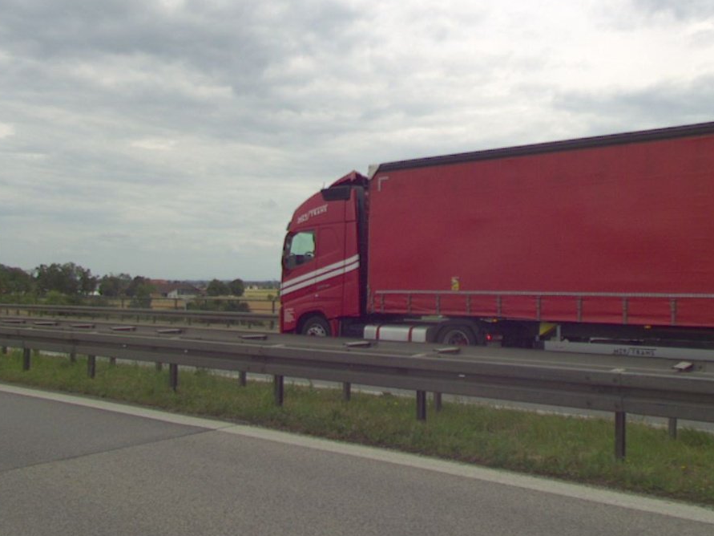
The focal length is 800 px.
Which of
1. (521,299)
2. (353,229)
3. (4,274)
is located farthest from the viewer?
(4,274)

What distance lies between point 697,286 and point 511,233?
3.34m

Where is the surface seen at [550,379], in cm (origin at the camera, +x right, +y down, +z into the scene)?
(155, 87, 638)

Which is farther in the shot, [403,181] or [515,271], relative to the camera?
[403,181]

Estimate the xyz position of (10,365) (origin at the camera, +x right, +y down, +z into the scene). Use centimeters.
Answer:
(-572, 156, 1324)

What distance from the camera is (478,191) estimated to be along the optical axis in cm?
1481

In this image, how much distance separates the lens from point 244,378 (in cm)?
1175

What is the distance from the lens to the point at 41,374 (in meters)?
11.7

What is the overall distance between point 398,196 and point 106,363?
675 centimetres

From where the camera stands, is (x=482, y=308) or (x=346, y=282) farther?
(x=346, y=282)

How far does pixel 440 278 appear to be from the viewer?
15.2m

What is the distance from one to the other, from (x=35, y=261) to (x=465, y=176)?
14.6 metres

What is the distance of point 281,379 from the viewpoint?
38.3 feet

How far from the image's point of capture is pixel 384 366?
750cm

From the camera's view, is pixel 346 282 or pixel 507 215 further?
pixel 346 282

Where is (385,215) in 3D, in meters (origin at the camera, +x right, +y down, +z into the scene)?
(0.61, -1.05, 16.36)

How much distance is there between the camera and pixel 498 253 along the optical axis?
569 inches

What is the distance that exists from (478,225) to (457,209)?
2.17m

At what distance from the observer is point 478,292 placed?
1473 cm

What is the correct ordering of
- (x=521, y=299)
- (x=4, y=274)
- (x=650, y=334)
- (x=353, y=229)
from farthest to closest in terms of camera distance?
(x=4, y=274)
(x=353, y=229)
(x=521, y=299)
(x=650, y=334)

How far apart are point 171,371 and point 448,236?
20.2ft

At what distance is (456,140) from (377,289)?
11.1 ft

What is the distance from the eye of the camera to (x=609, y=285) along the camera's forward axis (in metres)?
13.1
